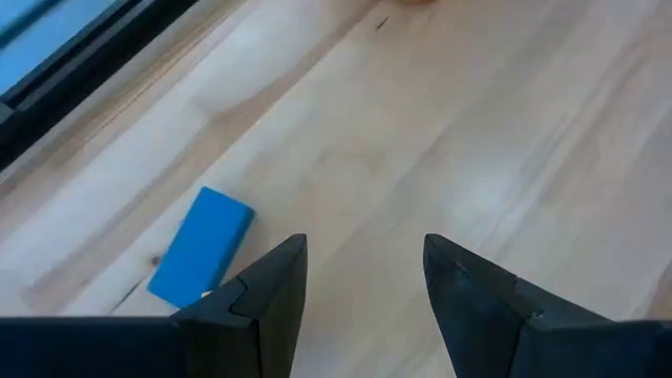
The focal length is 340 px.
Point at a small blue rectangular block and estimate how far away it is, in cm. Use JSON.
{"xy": [202, 244], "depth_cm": 17.7}
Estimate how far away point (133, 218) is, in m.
0.198
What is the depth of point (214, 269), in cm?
17.3
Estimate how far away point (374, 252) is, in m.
0.187
